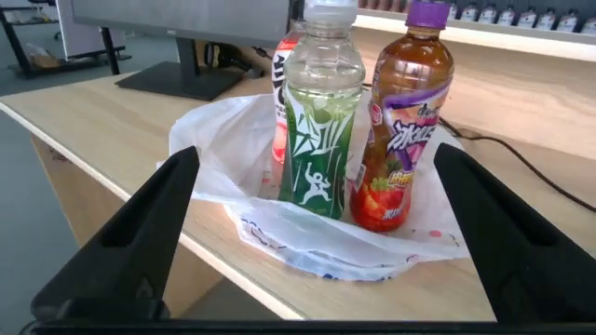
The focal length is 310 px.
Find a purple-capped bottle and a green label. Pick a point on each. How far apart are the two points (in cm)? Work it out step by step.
Purple-capped bottle: pixel (414, 63), depth ≈ 21.7 cm
Green label: pixel (319, 112), depth ≈ 22.1 cm
Gap in the image plane ≈ 7.5 cm
Depth gap = 22.1 − 21.7 = 0.4 cm
Total distance = √(gap in the image plane² + depth gap²) = √(7.5² + 0.4²) = 7.5 cm
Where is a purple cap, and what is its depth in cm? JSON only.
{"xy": [426, 13], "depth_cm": 21.2}
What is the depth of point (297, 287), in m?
0.26
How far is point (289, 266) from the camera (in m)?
0.27
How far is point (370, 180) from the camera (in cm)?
27.8
